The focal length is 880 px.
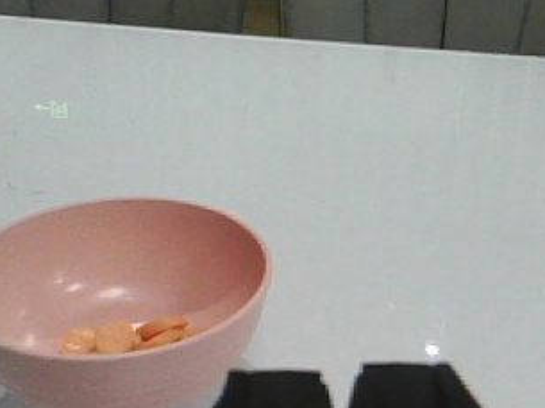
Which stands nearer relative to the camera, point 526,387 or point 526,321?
point 526,387

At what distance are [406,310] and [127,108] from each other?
349 mm

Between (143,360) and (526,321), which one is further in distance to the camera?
(526,321)

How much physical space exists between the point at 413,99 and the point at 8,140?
33.4 centimetres

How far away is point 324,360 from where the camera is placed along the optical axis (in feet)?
1.39

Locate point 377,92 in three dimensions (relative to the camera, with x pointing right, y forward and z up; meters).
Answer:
(0.094, 0.775, 0.099)

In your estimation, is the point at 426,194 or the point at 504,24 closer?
the point at 426,194

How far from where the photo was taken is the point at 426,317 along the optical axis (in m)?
0.46

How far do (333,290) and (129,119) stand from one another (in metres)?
0.29

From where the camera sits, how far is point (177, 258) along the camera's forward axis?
443 mm

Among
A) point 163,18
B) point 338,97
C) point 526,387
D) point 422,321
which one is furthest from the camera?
point 163,18

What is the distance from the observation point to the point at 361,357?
0.43 meters

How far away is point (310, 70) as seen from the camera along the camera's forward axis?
82.1 cm

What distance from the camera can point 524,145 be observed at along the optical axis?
2.193 ft

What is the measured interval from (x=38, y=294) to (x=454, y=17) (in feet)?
3.34

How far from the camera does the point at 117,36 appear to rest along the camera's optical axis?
35.72 inches

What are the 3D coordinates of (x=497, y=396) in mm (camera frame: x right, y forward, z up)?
(103, 401, -88)

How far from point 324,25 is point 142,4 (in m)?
0.33

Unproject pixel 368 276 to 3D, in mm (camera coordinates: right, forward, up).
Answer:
(54, 493, -41)

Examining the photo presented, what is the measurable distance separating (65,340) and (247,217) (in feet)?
0.59

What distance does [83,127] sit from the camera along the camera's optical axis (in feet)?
2.24

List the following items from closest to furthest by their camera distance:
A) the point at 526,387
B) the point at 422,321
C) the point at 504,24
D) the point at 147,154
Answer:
the point at 526,387, the point at 422,321, the point at 147,154, the point at 504,24

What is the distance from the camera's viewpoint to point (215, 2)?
1.30 m
